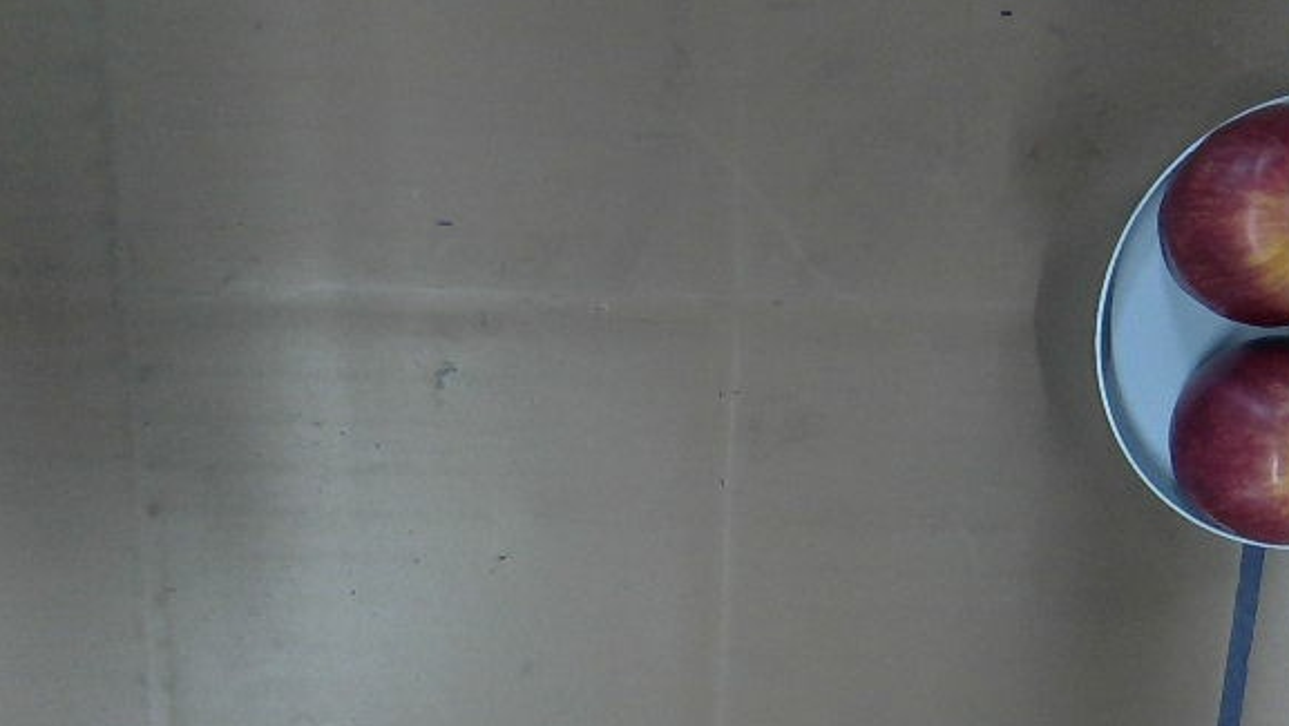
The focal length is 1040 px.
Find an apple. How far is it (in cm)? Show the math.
Location: (1274, 213)
Opposite edges: (1275, 106), (1275, 325)
Size in the image = 325 - 106 = 219 px
True size: about 7.8 cm
Depth = focal length * true size / size in the image = 1040 * 7.8 / 219 = 37.0 cm
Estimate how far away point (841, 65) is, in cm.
41.2
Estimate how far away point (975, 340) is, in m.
0.434
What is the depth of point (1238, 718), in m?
0.467
